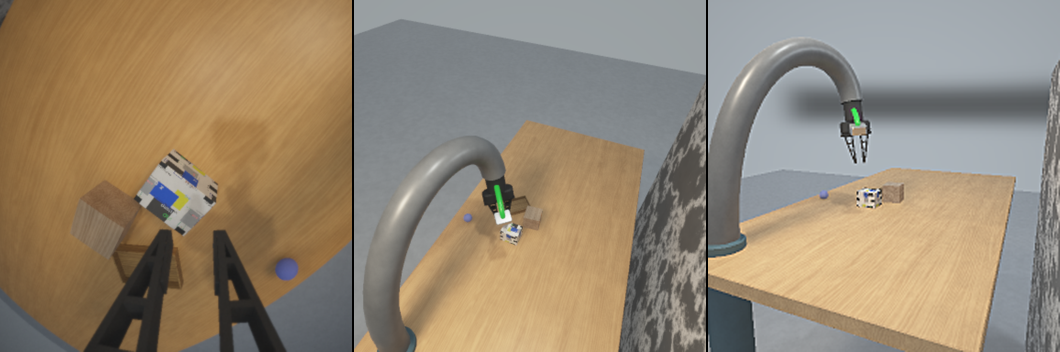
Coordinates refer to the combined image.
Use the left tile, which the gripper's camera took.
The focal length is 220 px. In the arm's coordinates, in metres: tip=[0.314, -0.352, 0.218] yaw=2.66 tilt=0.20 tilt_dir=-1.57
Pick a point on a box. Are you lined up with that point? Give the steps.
Box: pixel (178, 193)
Where the gripper would land: (211, 160)
Error right in the picture ≈ -0.026 m
Error up in the picture ≈ -0.017 m
Picture right, in the arm's axes = (cos(yaw), sin(yaw)) = (cos(2.66), sin(2.66)) = (-0.886, 0.463)
Picture up, in the arm's axes = (-sin(yaw), cos(yaw)) = (-0.463, -0.886)
Move = error right · picture right + error up · picture up = -0.026 · (-0.886, 0.463) + (-0.017) · (-0.463, -0.886) = (0.031, 0.003) m
New position = tip + move = (0.314, -0.352) + (0.031, 0.003) = (0.345, -0.349) m
Length of the move = √(0.031² + 0.003²) = 0.031 m
Lined up (within 0.02 m)? 0.031 ≥ 0.02, so no
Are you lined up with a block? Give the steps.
Block: pixel (104, 218)
Where the gripper would land: (211, 160)
Error right in the picture ≈ -0.104 m
Error up in the picture ≈ -0.047 m
Picture right, in the arm's axes = (cos(yaw), sin(yaw)) = (cos(2.66), sin(2.66)) = (-0.886, 0.463)
Picture up, in the arm's axes = (-sin(yaw), cos(yaw)) = (-0.463, -0.886)
Move = error right · picture right + error up · picture up = -0.104 · (-0.886, 0.463) + (-0.047) · (-0.463, -0.886) = (0.114, -0.007) m
New position = tip + move = (0.314, -0.352) + (0.114, -0.007) = (0.428, -0.359) m
Length of the move = √(0.114² + (-0.007)²) = 0.114 m
Lined up (within 0.02 m)? 0.114 ≥ 0.02, so no
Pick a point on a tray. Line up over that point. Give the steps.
Tray: pixel (131, 261)
Where the gripper would land: (211, 160)
Error right in the picture ≈ -0.113 m
Error up in the picture ≈ -0.151 m
Picture right, in the arm's axes = (cos(yaw), sin(yaw)) = (cos(2.66), sin(2.66)) = (-0.886, 0.463)
Picture up, in the arm's axes = (-sin(yaw), cos(yaw)) = (-0.463, -0.886)
Move = error right · picture right + error up · picture up = -0.113 · (-0.886, 0.463) + (-0.151) · (-0.463, -0.886) = (0.170, 0.081) m
New position = tip + move = (0.314, -0.352) + (0.170, 0.081) = (0.484, -0.271) m
Length of the move = √(0.170² + 0.081²) = 0.188 m
Lined up before the move (within 0.02 m)? 0.188 ≥ 0.02, so no
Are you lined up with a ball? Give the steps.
Ball: pixel (287, 269)
Where the gripper would land: (211, 160)
Error right in the picture ≈ 0.097 m
Error up in the picture ≈ -0.127 m
Picture right, in the arm's axes = (cos(yaw), sin(yaw)) = (cos(2.66), sin(2.66)) = (-0.886, 0.463)
Picture up, in the arm's axes = (-sin(yaw), cos(yaw)) = (-0.463, -0.886)
Move = error right · picture right + error up · picture up = 0.097 · (-0.886, 0.463) + (-0.127) · (-0.463, -0.886) = (-0.027, 0.157) m
New position = tip + move = (0.314, -0.352) + (-0.027, 0.157) = (0.287, -0.195) m
Length of the move = √((-0.027)² + 0.157²) = 0.159 m
Lined up (within 0.02 m)? 0.159 ≥ 0.02, so no
